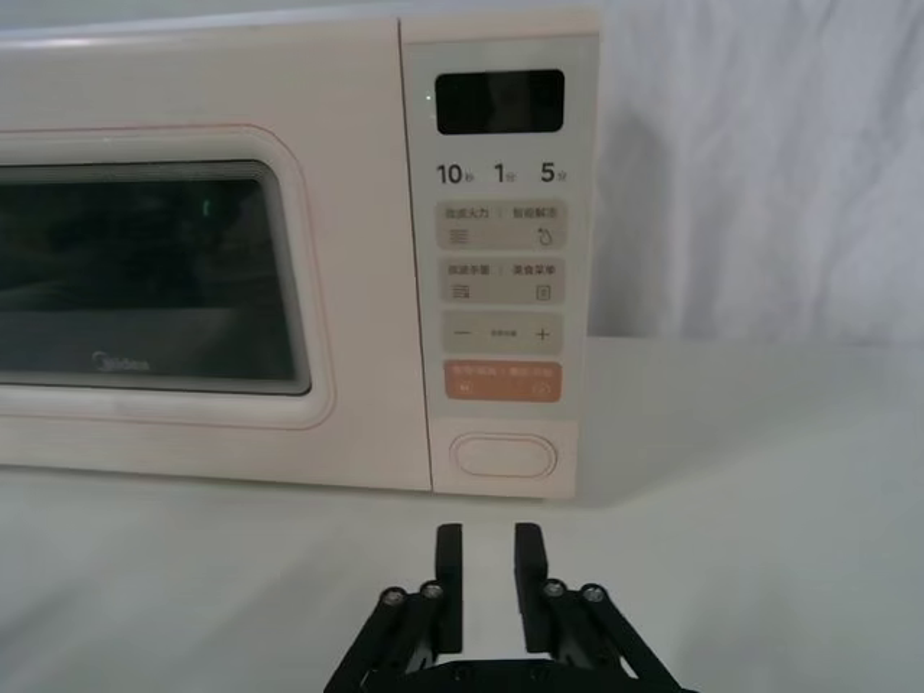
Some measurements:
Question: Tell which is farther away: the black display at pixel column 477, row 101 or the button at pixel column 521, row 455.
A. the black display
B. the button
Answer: B

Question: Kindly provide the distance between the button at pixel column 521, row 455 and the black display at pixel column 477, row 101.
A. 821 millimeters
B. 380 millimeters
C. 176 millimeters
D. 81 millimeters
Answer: C

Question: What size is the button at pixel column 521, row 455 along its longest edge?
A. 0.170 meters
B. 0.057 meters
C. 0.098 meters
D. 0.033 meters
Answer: B

